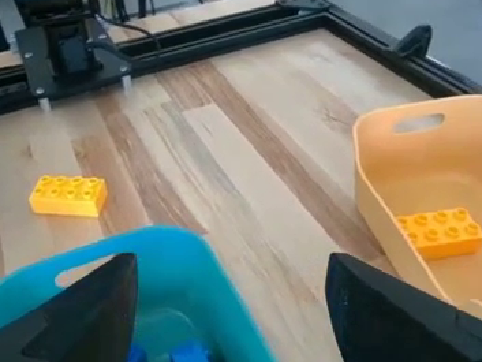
Which lateral direction increases the gripper's distance from the yellow brick seen at x=66, y=196?
Right.

Vertical direction only, in the image: which way is the yellow brick seen at x=66, y=196 from the teal bin seen at x=190, y=305, up or down?
Up.

Is the claw hovering to the left of the teal bin seen at x=190, y=305?
No.

